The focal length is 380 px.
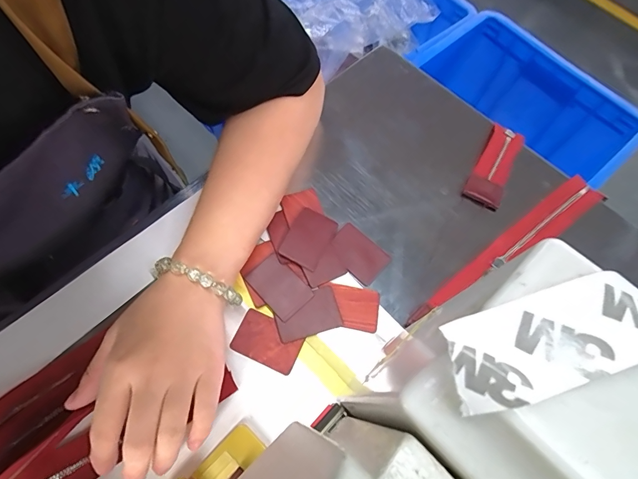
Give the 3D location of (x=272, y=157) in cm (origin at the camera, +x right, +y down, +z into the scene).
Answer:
(-3.8, -6.6, 30.7)

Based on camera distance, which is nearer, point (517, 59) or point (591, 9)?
point (517, 59)

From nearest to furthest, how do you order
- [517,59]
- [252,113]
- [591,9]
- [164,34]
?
[164,34] → [252,113] → [517,59] → [591,9]

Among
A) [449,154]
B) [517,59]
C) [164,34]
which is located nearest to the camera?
[164,34]

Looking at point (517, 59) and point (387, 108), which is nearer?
point (387, 108)

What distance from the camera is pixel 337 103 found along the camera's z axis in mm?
401

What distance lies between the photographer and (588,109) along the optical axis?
710 mm

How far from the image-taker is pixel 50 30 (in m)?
0.179

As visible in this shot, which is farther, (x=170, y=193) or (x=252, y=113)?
(x=170, y=193)

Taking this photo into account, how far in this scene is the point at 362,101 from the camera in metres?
0.408

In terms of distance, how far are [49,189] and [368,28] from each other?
1.777 ft

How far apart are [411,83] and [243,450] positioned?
1.270 feet

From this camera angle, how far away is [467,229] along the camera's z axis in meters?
0.357

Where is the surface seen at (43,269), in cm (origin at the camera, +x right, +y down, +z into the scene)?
(-28.0, 3.1, 37.9)

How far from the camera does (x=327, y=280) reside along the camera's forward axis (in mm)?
323

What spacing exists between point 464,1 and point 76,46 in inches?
29.76

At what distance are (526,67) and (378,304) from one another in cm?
67.0

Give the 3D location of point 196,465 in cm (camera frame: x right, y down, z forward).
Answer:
(-8.5, 15.7, 26.2)

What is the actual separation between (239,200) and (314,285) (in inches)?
3.68

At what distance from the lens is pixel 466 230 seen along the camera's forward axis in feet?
1.169

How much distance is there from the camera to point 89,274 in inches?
13.38

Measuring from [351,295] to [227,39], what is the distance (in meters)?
0.209

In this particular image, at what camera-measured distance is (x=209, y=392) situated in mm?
244
